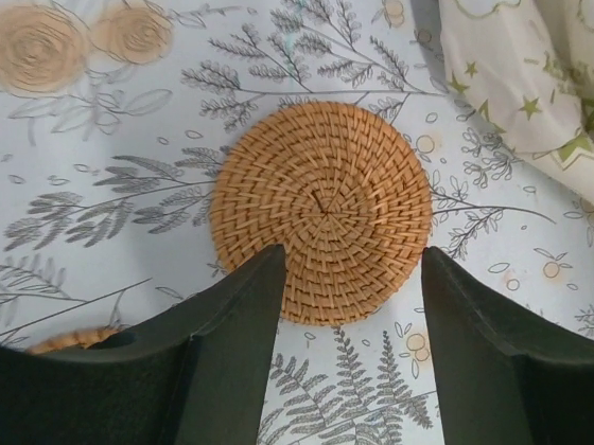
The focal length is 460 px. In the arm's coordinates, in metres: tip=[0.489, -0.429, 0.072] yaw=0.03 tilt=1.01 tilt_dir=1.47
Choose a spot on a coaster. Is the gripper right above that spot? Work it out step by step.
Coaster: at (322, 191)
Where the gripper would land: (329, 252)
Offset right in the picture ~ -0.004 m
Offset up in the picture ~ 0.027 m
Picture right, in the arm's axes = (cos(yaw), sin(yaw)) = (cos(0.03), sin(0.03)) = (1.000, 0.030)
Picture up, in the arm's axes = (-sin(yaw), cos(yaw)) = (-0.030, 1.000)
Move = offset right * picture right + offset up * picture up = -0.004 * (1.000, 0.030) + 0.027 * (-0.030, 1.000) = (-0.005, 0.027) m
Target = tip + move = (0.489, -0.429) + (-0.005, 0.027) = (0.484, -0.402) m
Distance to move = sqrt((-0.005)**2 + 0.027**2) = 0.027 m
Lined up (within 0.02 m)? 0.027 >= 0.02, so no
